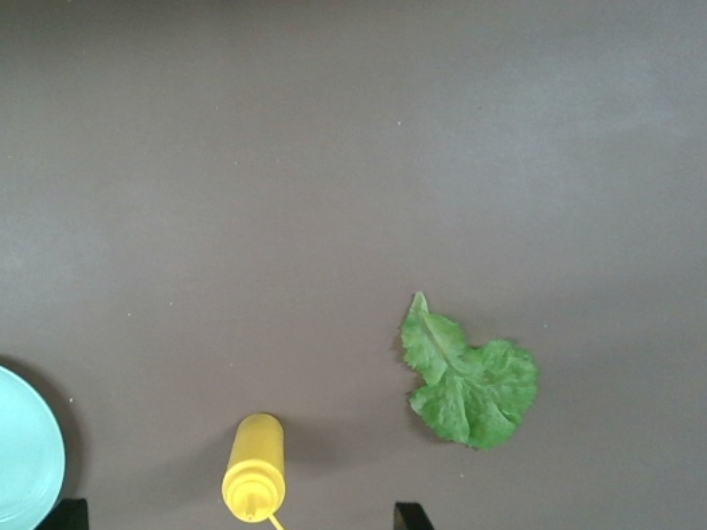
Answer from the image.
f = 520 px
Q: Rotate the picture 90 degrees clockwise. Does the green lettuce leaf end up below or above the yellow squeeze bottle @ (254, 483)? Format: JSON
A: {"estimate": "below"}
Q: Going by the picture, should the green lettuce leaf be shifted left or right to make it less off-centre? Format: JSON
A: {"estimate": "left"}
Q: If this image were a map with north pointing up, which of the green lettuce leaf or the yellow squeeze bottle @ (254, 483) would lie further north? Format: JSON
A: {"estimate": "the green lettuce leaf"}
